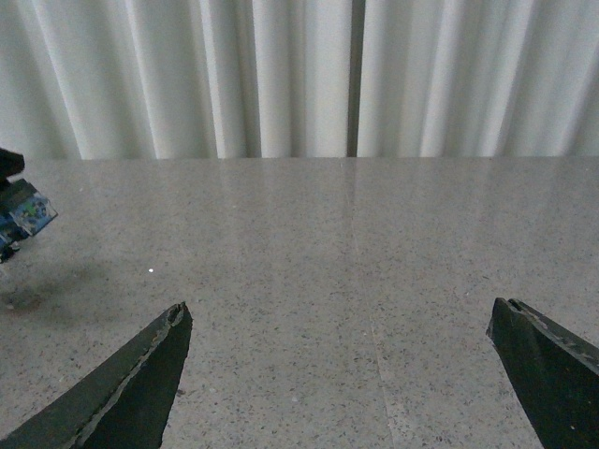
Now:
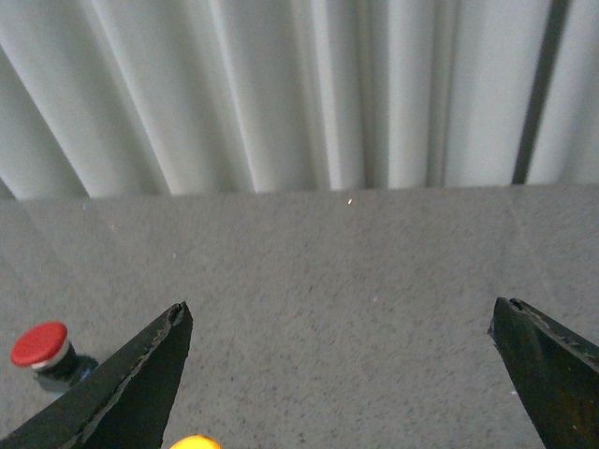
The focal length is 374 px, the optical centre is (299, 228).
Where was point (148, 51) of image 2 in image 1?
[69, 33]
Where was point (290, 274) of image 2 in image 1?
[175, 197]
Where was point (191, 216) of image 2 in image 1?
[97, 171]
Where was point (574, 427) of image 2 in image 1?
on the gripper
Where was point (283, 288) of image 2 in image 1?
[168, 204]
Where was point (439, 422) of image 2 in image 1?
[262, 253]
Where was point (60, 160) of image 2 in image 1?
out of view
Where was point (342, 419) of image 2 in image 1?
[198, 256]
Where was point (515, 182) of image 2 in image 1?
[349, 154]
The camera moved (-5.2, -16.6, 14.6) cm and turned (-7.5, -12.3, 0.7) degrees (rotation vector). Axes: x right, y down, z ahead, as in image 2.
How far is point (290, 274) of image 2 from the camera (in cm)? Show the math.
Match in image 1: (175, 197)
Lens distortion: small
With the camera's turn undone = (175, 197) rotated by (7.5, 12.3, -0.7) degrees = (257, 150)
Disparity in y = 150 - 274 = -124 px
Pixels from centre = 150 - 228 = -78 px
Depth = (focal length * move down - pixels from centre * move ahead) / disparity = (374 * (-16.6) - (-78) * 14.6) / (-124) = (-6208.4 - (-1138.8)) / (-124) = -5069.6 / (-124) = 40.9 cm
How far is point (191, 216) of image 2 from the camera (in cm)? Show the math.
Match in image 1: (97, 171)
Lens distortion: small
With the camera's turn undone = (97, 171) rotated by (7.5, 12.3, -0.7) degrees = (187, 129)
Disparity in y = 129 - 216 = -87 px
Pixels from centre = 129 - 228 = -99 px
Depth = (focal length * move down - pixels from centre * move ahead) / disparity = (374 * (-16.6) - (-99) * 14.6) / (-87) = (-6208.4 - (-1445.4)) / (-87) = -4763 / (-87) = 54.7 cm
